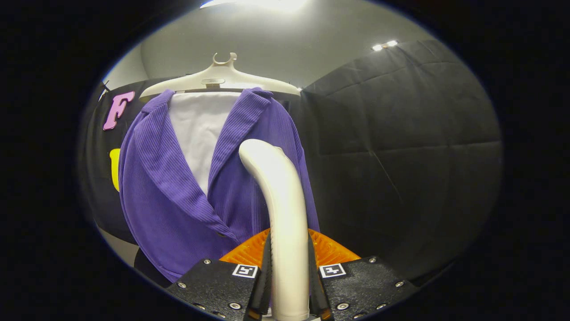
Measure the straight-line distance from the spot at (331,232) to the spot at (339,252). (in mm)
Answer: 706 mm
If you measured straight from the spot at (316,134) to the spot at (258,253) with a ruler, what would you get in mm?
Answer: 837 mm
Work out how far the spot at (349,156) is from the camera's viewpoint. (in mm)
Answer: 630 mm
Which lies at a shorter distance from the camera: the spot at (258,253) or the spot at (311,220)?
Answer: the spot at (258,253)
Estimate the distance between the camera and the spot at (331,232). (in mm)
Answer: 675 mm
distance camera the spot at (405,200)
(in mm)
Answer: 376 mm
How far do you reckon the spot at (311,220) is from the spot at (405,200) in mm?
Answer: 387 mm
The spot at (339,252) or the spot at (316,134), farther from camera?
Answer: the spot at (316,134)
